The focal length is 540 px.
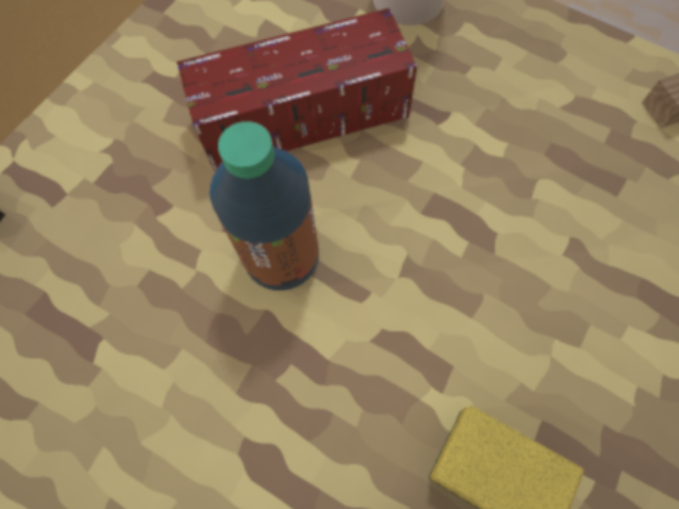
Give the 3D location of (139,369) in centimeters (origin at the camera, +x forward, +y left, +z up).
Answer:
(43.2, 15.8, -9.1)

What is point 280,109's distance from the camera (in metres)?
0.446

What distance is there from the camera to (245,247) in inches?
14.69

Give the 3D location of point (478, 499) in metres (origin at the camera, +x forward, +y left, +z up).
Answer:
(0.363, -0.094, -0.166)

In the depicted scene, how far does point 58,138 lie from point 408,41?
35.4 cm

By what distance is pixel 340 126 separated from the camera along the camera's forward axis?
49.4cm

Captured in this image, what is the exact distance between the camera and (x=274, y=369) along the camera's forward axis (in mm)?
429

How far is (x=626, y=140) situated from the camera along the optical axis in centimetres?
50.1

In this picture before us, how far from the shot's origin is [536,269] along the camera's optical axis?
45.5 centimetres

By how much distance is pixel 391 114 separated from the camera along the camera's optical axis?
0.503 metres

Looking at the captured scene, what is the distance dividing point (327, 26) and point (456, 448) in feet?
1.177

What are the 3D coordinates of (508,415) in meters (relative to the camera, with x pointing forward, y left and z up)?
(0.411, -0.131, -0.124)

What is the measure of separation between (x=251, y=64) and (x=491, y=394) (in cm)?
33.3

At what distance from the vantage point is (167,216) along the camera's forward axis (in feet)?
1.582

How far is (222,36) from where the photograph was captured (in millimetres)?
558
